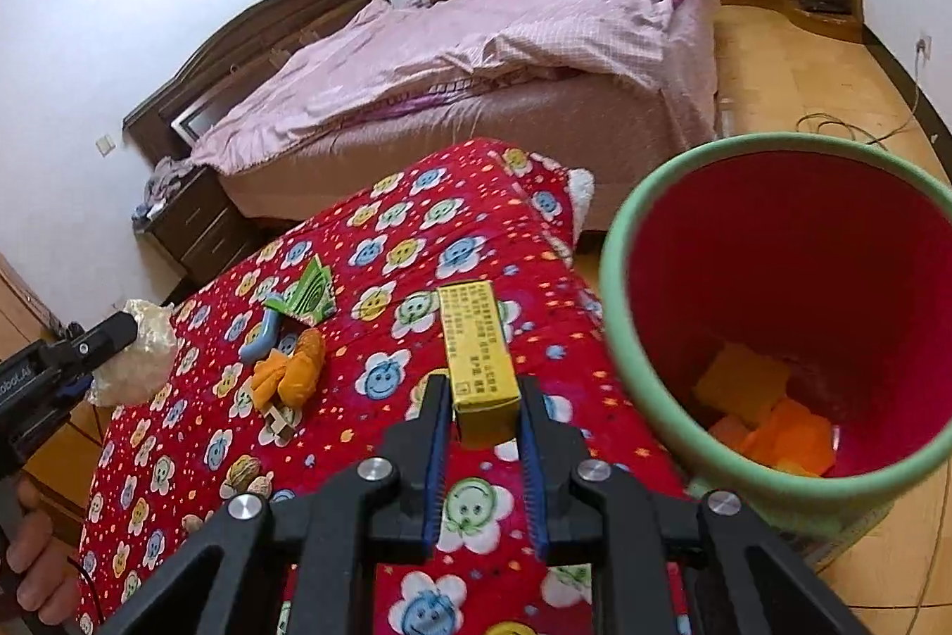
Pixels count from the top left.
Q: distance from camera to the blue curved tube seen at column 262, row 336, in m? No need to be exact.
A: approximately 0.33 m
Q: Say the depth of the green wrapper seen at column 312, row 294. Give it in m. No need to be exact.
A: approximately 0.35 m
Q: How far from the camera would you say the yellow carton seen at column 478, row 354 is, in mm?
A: approximately 112 mm
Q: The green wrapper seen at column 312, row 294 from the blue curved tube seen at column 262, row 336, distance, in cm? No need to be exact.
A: approximately 6 cm
